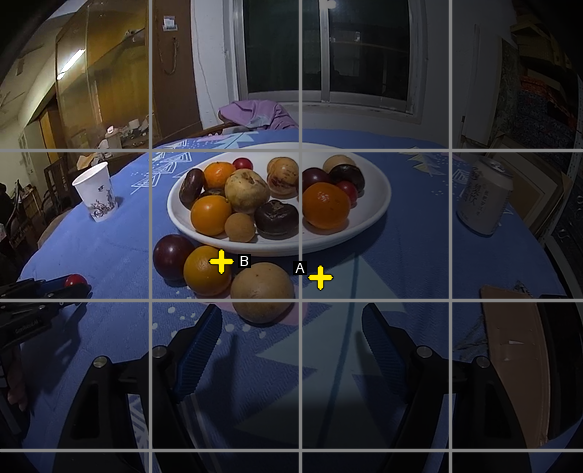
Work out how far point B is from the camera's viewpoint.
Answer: That's 16 centimeters.
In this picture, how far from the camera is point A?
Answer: It's 18 centimeters away.
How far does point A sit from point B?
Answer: approx 8 centimeters
